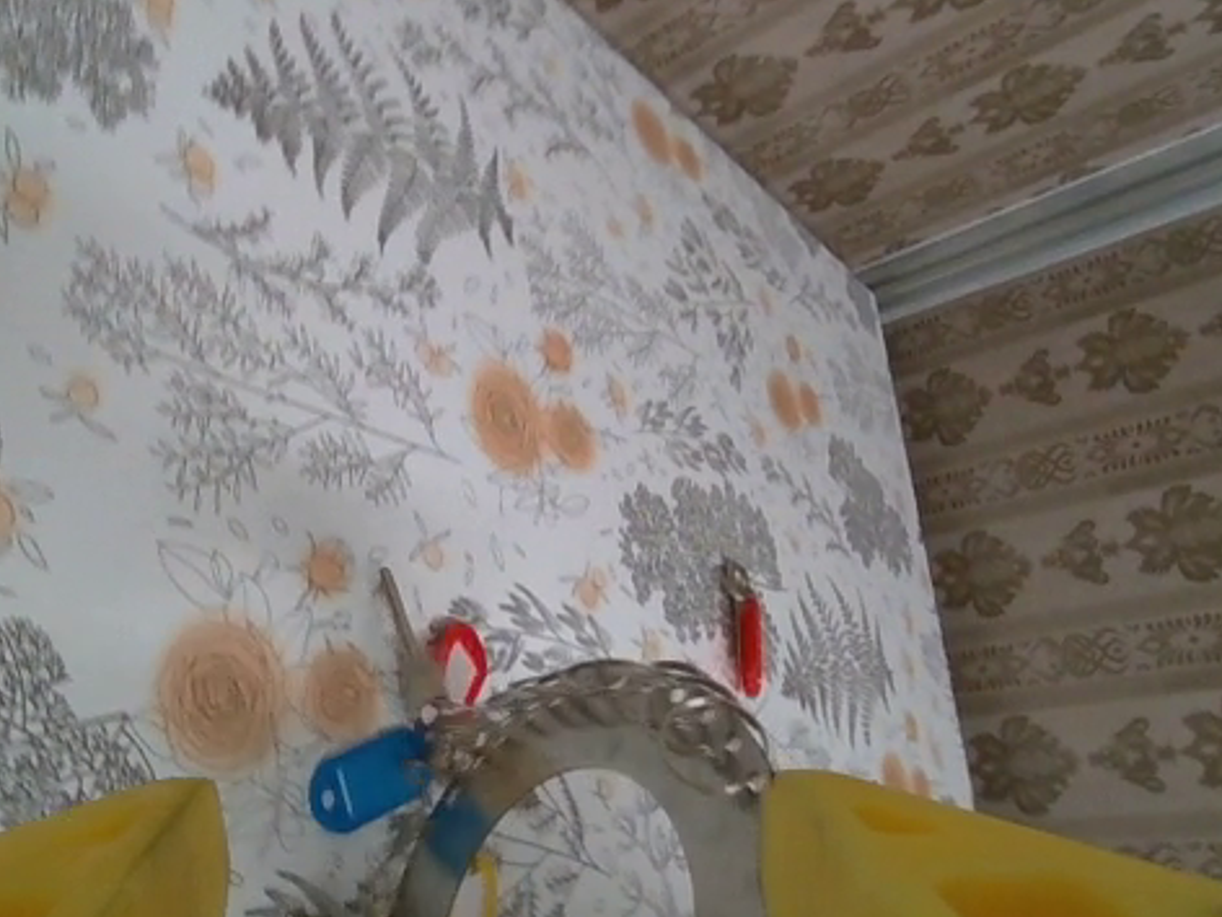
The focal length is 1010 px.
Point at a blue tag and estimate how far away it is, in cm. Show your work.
Pixel: (381, 773)
Edges: (355, 747), (388, 812)
Apparent size = √((388 − 355)² + (812 − 747)²) = 73 px
True size ≈ 2.1 cm
Depth = focal length × true size / apparent size = 1010 × 2.1 / 73 = 29.1 cm
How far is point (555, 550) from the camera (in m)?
0.404
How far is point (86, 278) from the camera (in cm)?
27.7
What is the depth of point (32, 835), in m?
0.078
